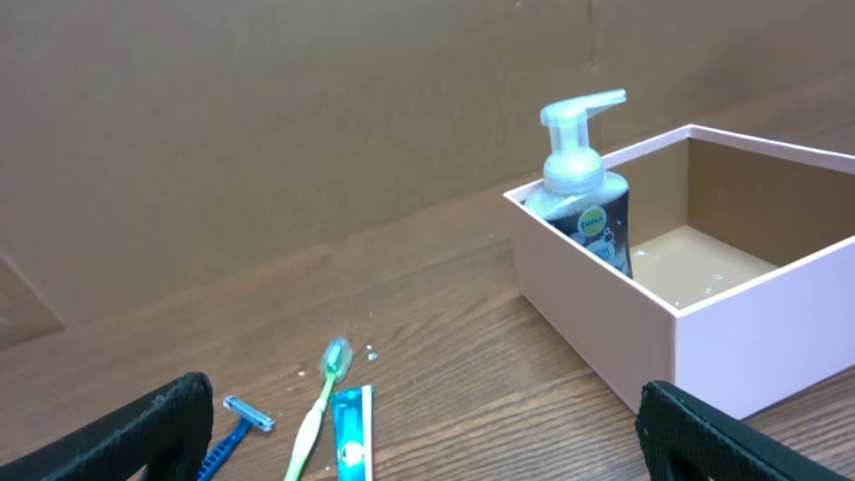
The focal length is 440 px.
(1) If this photo were rotated 180 degrees, which side would the square white cardboard box at (758, 341) be on, left or right? Answer in JSON.
Solution: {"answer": "left"}
(2) Which half of the picture would contain the part of the square white cardboard box at (758, 341), right or left, after a flip that keeps the left and right edges where they are? Answer in JSON.
Solution: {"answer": "right"}
